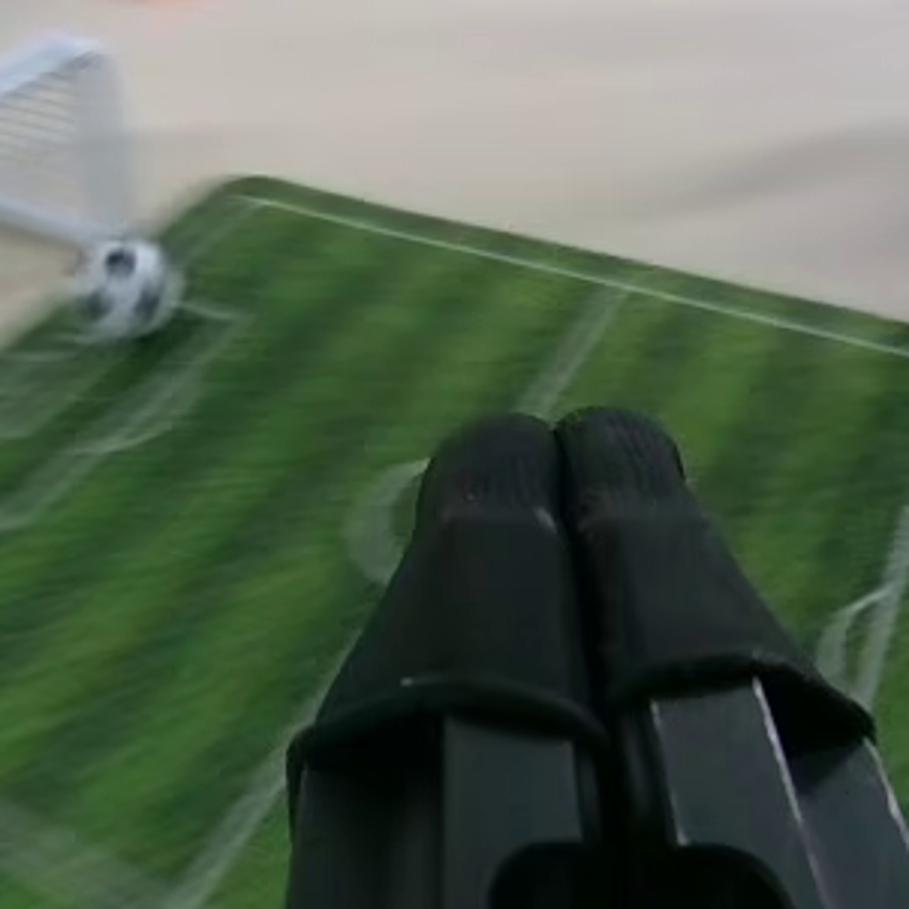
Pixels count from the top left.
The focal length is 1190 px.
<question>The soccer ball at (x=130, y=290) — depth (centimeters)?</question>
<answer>27.8</answer>
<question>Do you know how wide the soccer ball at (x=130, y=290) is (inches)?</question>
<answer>1.0</answer>
